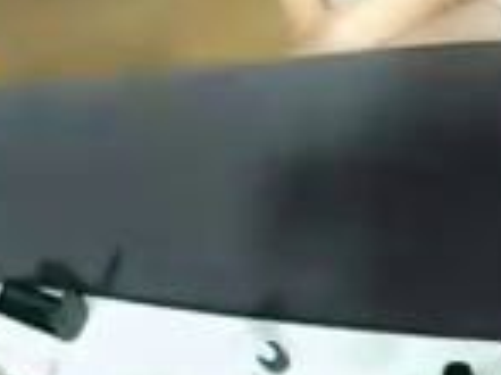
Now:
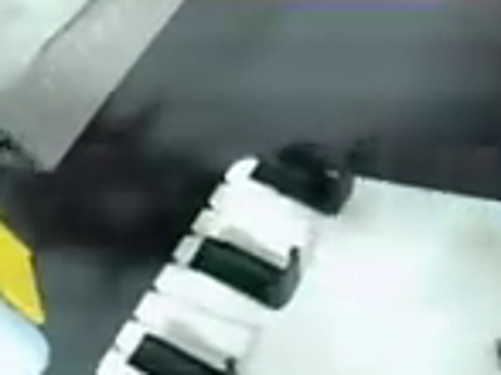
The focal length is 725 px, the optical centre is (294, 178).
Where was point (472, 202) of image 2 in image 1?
[204, 318]
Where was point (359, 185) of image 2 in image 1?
[95, 307]
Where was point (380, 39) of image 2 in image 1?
[136, 134]
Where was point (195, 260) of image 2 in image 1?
out of view
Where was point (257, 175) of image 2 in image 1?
out of view
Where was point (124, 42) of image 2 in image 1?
out of view
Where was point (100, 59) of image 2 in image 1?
out of view
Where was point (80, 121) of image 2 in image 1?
out of view
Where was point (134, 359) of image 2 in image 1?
out of view
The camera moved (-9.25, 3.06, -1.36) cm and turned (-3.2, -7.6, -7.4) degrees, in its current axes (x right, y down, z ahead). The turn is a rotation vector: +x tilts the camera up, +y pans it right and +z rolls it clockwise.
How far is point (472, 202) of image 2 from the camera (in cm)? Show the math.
Match in image 1: (204, 318)
Lens distortion: small
Corrected for the turn = (204, 318) rotated by (3.2, 7.6, 7.4) degrees = (286, 269)
Parallax in x = 286 - 472 = -186 px
Pixels from centre = 286 - 294 = -8 px
Depth = (focal length * move right - pixels from centre * move ahead) / parallax = (725 * (-9.25) - (-8) * (-1.36)) / (-186) = (-6706.25 - 10.88) / (-186) = -6717.13 / (-186) = 36.1 cm
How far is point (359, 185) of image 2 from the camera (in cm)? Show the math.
Match in image 1: (95, 307)
Lens distortion: too large to triangulate
Depth ≈ 38.7 cm
